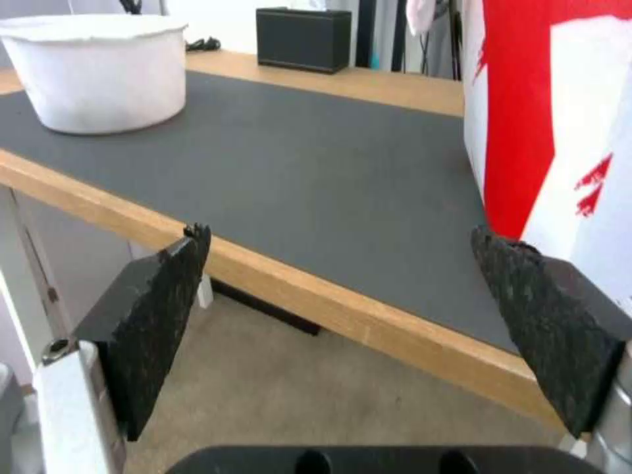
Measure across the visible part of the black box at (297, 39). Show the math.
Real size: about 22.6 cm
Edge pixels: (257, 38), (349, 42)
Apparent size = sqrt((349 - 257)^2 + (42 - 38)^2) = 92 px
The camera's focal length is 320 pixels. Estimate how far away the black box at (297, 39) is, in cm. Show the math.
Distance from the camera = focal length * real size / apparent size = 320 * 22.6 / 92 = 78.6 cm
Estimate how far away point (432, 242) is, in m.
0.299
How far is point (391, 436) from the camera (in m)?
1.023
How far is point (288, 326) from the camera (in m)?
1.329
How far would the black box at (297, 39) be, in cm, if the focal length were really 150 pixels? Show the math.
Distance from the camera = focal length * real size / apparent size = 150 * 22.6 / 92 = 36.8 cm
